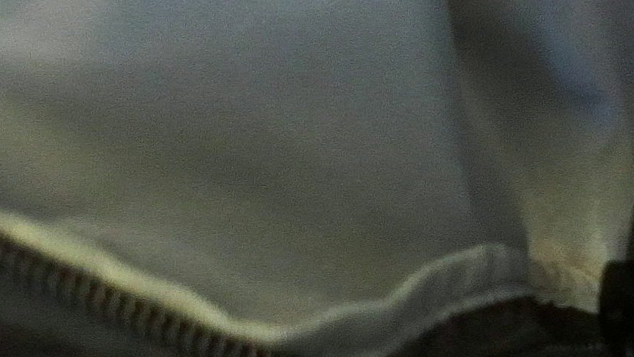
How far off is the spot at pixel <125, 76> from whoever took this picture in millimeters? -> 153mm
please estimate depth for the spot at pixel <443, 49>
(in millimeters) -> 169mm
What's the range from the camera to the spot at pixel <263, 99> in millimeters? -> 161mm
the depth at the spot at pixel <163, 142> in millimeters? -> 154mm
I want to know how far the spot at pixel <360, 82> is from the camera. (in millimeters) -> 165mm
